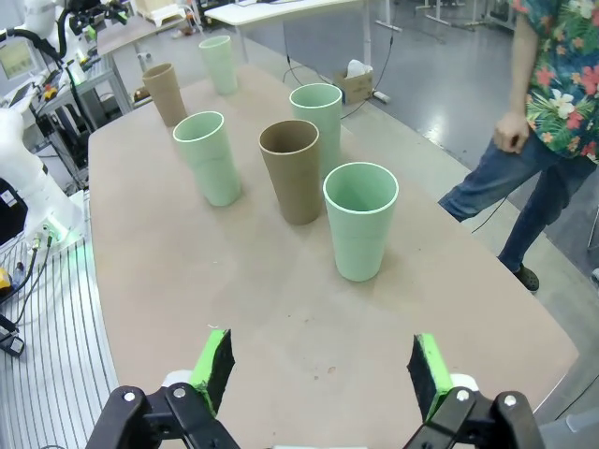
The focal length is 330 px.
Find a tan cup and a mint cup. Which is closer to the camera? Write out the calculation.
Tan cup: pixel (161, 83), depth: about 72.9 cm
Mint cup: pixel (360, 191), depth: about 43.3 cm
Compare the depths: 43.3 < 72.9
Closer: mint cup
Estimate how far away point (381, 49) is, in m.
3.138
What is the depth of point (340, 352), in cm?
41.9
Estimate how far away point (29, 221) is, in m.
0.757
